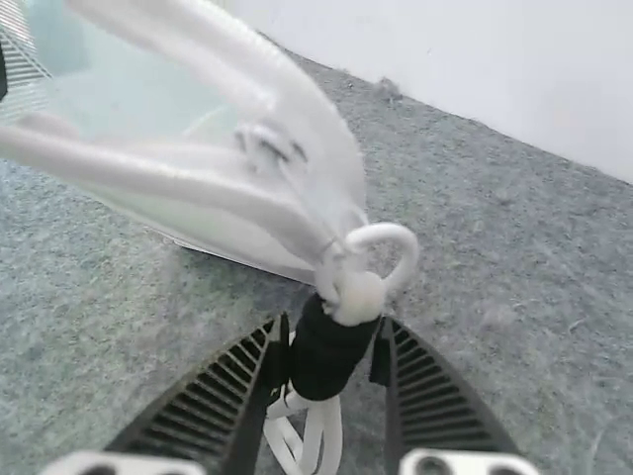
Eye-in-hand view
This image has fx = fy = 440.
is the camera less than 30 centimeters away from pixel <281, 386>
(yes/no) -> yes
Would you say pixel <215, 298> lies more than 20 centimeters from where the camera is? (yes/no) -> yes
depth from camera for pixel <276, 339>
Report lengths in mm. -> Its depth is about 115 millimeters.
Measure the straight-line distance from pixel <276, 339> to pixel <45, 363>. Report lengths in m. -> Estimated: 0.157 meters.
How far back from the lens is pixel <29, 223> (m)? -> The depth is 0.276 meters.
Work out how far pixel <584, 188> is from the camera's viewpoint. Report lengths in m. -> I'd estimate 0.317 meters.
